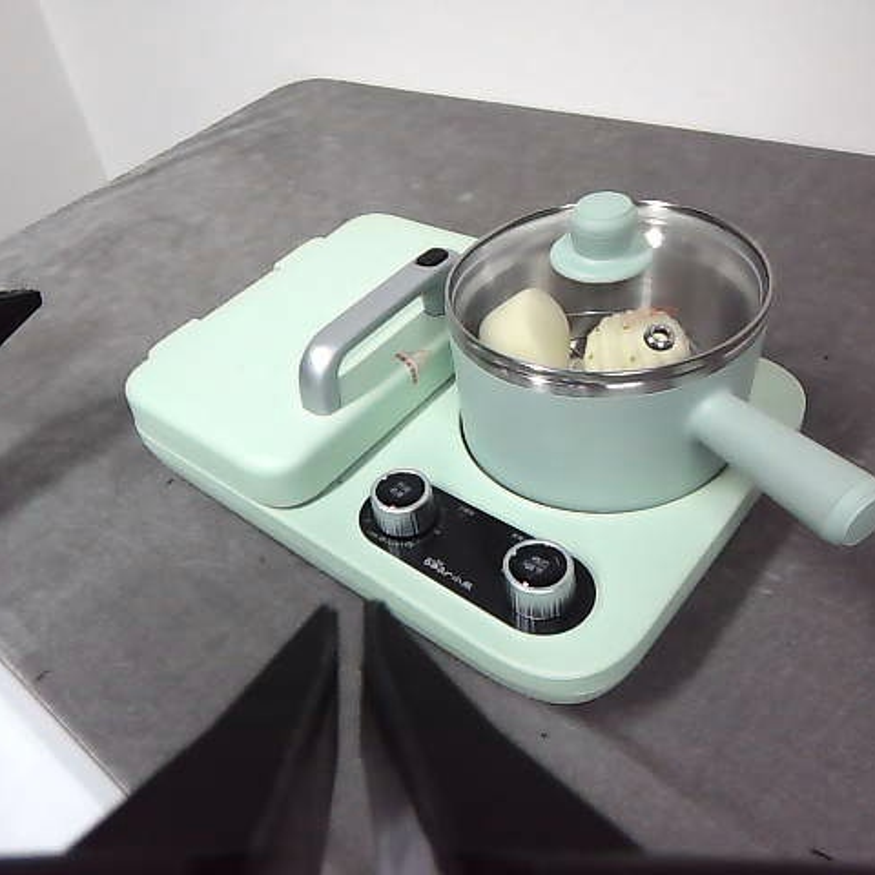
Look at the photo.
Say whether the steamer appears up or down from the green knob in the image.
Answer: Down.
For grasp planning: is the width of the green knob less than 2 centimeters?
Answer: No.
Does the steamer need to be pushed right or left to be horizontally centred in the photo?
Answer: Left.
